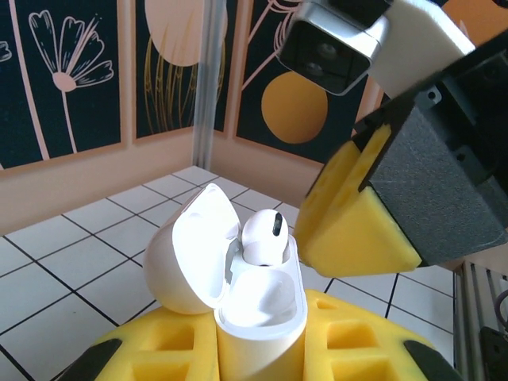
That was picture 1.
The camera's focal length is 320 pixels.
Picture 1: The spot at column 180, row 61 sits 76.9 centimeters from the camera.
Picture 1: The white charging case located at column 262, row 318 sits 7.2 centimeters from the camera.
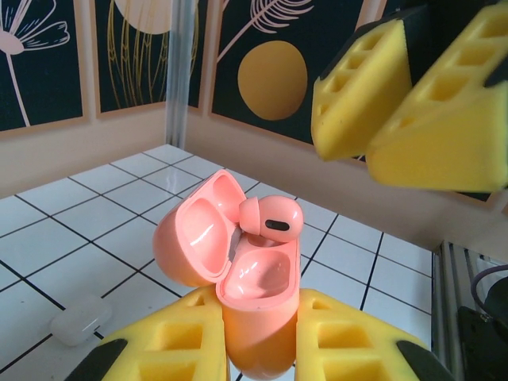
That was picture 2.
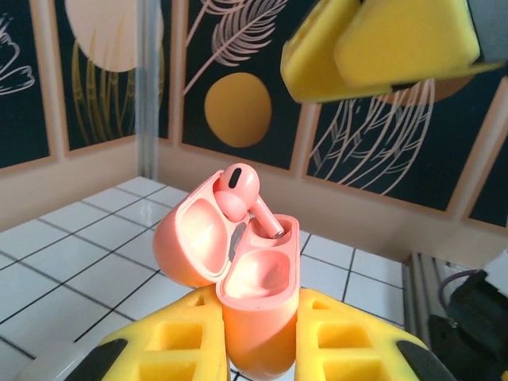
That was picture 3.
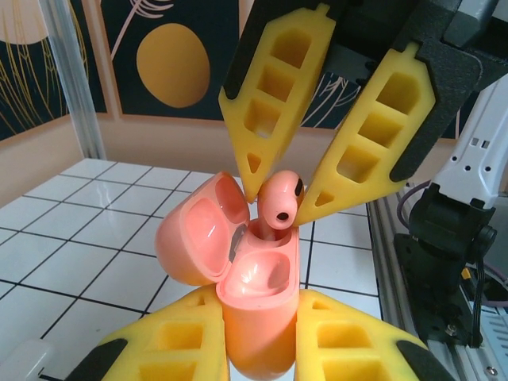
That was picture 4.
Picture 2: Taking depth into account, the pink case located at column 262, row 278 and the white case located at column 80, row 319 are 35.1 centimeters apart.
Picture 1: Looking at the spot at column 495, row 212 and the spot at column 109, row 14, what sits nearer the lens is the spot at column 495, row 212.
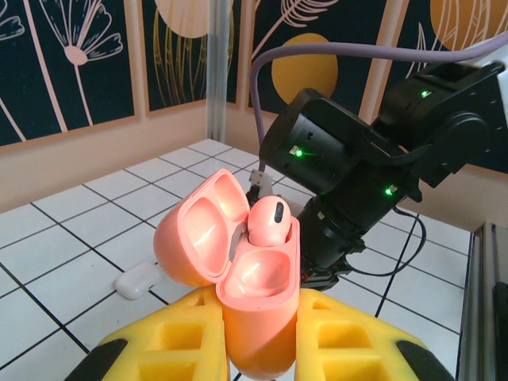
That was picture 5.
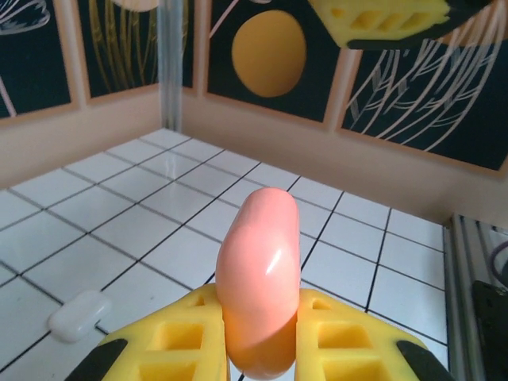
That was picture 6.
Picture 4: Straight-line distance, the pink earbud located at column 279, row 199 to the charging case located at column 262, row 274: 2.5 centimeters.
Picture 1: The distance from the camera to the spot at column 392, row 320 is 49.5 centimeters.
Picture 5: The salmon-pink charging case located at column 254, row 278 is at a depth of 8.6 centimeters.
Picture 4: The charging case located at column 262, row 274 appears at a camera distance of 9.0 centimeters.
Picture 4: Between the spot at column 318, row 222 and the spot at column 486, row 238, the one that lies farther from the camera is the spot at column 318, row 222.
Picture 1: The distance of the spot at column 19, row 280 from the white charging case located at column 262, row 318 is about 52.2 centimeters.
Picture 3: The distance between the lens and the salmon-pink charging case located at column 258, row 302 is 7.7 centimeters.
